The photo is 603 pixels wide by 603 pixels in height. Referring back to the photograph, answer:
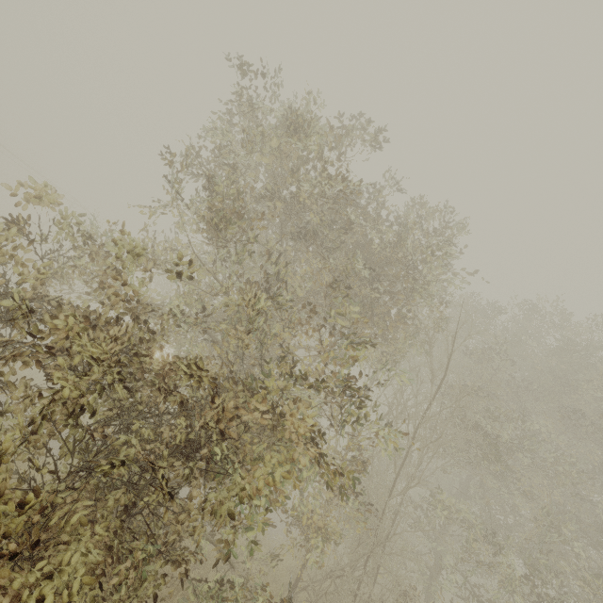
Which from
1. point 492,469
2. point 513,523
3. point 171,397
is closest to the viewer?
point 171,397

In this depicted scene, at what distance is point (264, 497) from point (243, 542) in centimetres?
1030

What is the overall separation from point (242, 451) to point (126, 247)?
10.2 feet

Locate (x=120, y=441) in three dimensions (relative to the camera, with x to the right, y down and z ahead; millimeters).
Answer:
(-1972, 1521, 3277)

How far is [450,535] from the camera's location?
37.6 ft

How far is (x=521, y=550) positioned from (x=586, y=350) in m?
7.96

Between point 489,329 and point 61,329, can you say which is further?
point 489,329

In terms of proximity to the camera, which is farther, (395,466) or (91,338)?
(395,466)

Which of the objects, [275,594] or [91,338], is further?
[275,594]

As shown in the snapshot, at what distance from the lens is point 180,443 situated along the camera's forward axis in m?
3.98

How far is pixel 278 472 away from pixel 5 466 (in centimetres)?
225

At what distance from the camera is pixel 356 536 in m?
11.1

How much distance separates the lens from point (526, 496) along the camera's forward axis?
10914mm

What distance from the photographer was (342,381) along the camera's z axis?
396cm

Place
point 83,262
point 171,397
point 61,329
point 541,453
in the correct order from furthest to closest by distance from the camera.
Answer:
point 541,453 → point 83,262 → point 171,397 → point 61,329

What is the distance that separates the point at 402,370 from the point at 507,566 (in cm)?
940

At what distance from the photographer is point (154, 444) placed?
3764mm

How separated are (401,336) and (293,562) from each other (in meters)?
10.7

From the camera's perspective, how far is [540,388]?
41.4 feet

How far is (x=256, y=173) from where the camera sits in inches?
272

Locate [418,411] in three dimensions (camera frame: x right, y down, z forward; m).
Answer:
(3.79, 3.55, 9.74)

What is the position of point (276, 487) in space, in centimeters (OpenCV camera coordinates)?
(-36, 266, 431)

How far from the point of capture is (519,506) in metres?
10.8
